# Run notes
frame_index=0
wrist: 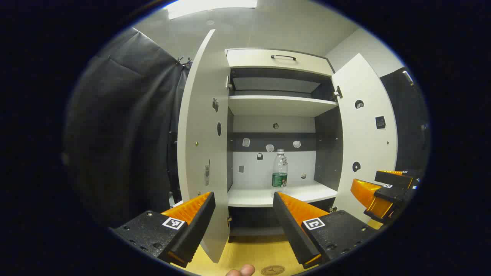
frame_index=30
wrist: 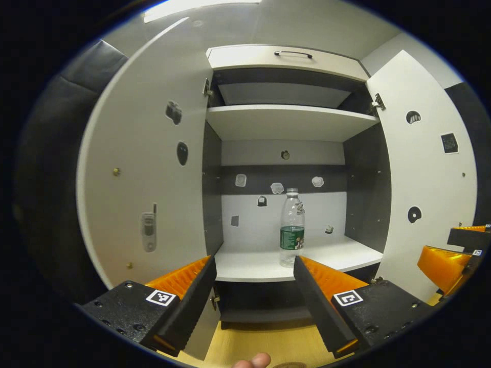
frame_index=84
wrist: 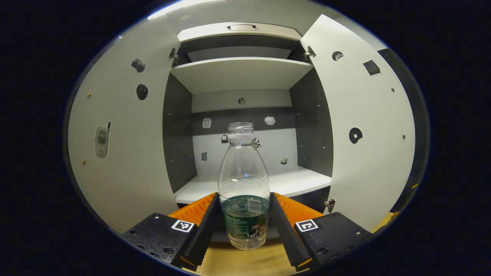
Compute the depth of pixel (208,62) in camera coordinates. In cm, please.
29.6
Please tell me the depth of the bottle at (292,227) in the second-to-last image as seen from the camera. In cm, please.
35.5
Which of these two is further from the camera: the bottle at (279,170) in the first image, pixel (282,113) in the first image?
pixel (282,113) in the first image
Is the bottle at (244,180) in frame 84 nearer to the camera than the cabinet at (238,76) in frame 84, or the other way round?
bottle
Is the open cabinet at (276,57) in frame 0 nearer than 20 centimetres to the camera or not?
No.
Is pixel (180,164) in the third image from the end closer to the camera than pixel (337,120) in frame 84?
Yes.
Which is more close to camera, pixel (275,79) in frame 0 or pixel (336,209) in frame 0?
pixel (336,209) in frame 0
